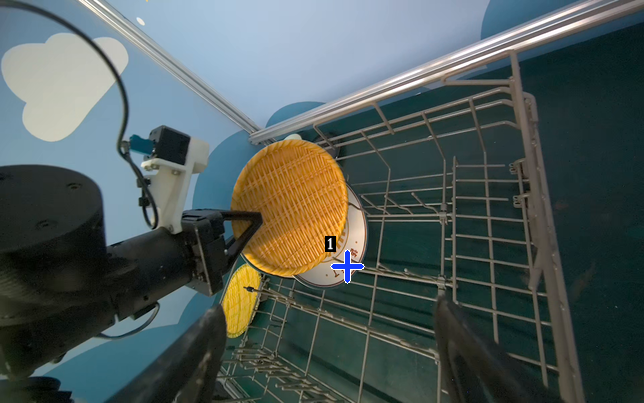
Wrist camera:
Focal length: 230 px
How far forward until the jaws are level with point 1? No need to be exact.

0.24m

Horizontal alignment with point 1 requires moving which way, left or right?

Right

